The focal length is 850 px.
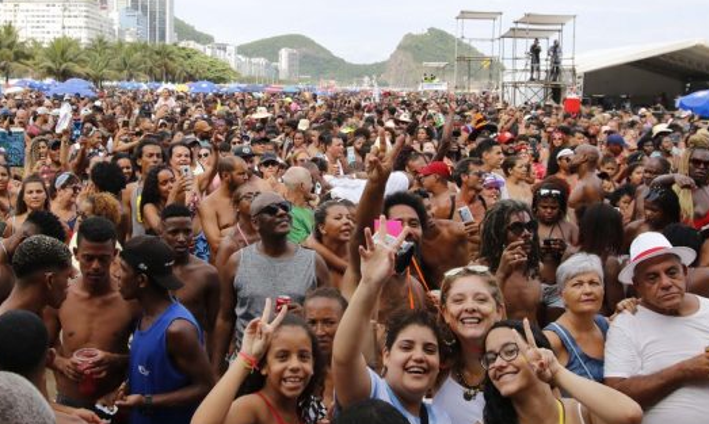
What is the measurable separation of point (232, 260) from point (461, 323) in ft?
6.38

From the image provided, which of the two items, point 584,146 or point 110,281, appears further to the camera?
point 584,146

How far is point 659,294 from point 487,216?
1.29m

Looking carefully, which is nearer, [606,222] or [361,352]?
[361,352]

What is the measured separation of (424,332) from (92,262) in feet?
6.07

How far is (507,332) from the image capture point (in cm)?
294

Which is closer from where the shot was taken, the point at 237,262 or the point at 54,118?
the point at 237,262

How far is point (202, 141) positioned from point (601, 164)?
500cm

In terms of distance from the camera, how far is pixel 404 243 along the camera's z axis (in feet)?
13.3

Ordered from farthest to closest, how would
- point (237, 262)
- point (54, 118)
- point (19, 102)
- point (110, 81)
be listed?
point (110, 81) > point (19, 102) > point (54, 118) > point (237, 262)

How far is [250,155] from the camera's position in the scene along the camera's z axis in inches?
347

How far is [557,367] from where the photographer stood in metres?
2.84

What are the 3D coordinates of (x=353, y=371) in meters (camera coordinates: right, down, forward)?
(-0.01, 0.55, 2.95)

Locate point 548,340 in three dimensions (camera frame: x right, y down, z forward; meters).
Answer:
(0.81, 0.54, 3.63)

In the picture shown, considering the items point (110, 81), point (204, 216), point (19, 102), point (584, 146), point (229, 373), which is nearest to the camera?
point (229, 373)

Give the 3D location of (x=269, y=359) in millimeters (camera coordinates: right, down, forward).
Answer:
(-312, 539, 3101)

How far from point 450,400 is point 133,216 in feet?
15.9

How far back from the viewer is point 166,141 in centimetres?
1164

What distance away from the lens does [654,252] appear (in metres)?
3.77

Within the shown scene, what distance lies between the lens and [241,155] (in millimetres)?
8529

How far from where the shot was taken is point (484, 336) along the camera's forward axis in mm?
3302

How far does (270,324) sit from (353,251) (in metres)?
1.12

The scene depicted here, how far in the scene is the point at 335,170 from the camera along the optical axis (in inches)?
439
